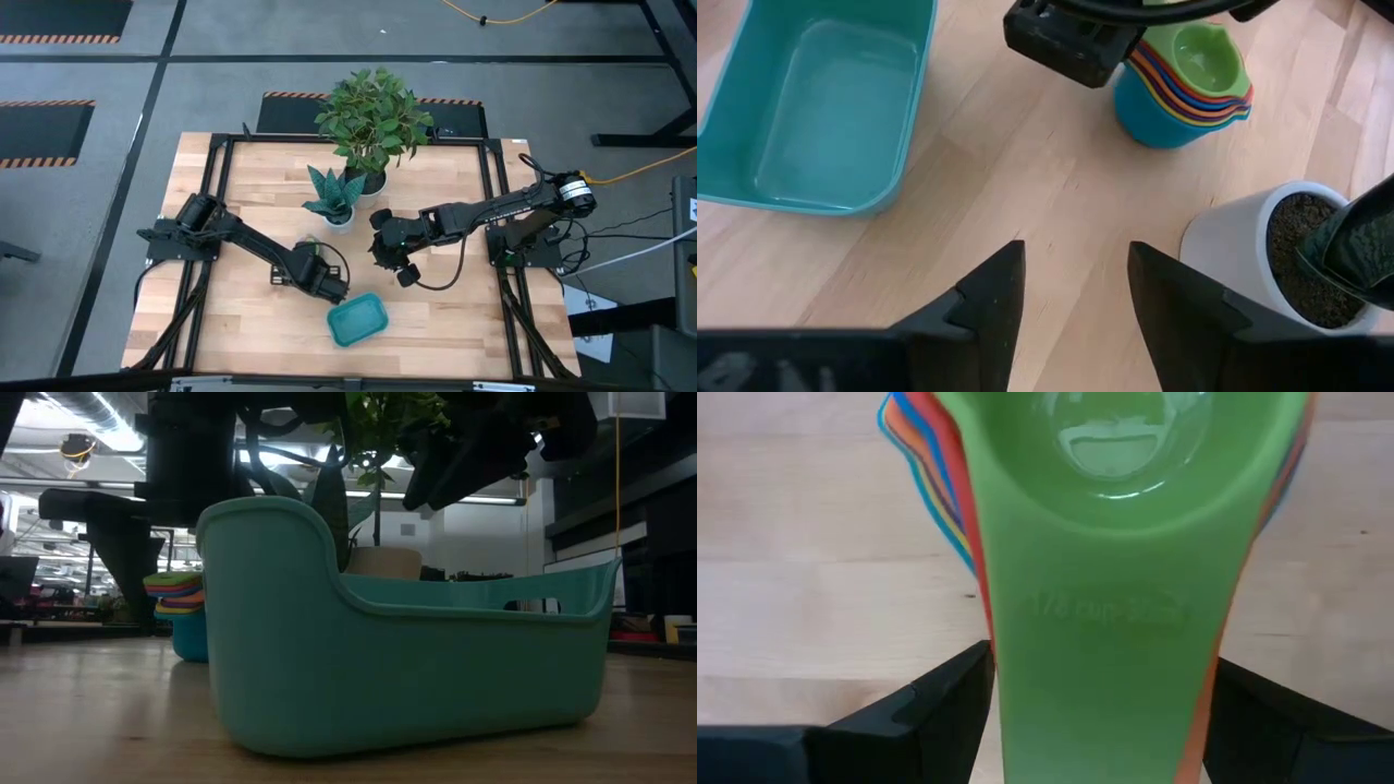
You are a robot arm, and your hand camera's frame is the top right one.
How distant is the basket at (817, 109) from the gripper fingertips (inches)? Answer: 8.2 inches
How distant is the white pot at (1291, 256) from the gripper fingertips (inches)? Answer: 6.8 inches
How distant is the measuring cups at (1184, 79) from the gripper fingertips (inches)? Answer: 6.6 inches
